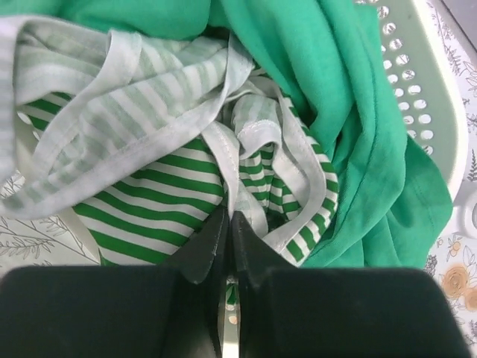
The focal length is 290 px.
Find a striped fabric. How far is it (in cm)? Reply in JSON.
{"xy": [131, 111], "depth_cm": 11.5}
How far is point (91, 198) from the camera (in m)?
0.127
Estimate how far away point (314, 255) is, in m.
0.166
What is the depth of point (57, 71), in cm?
12.0
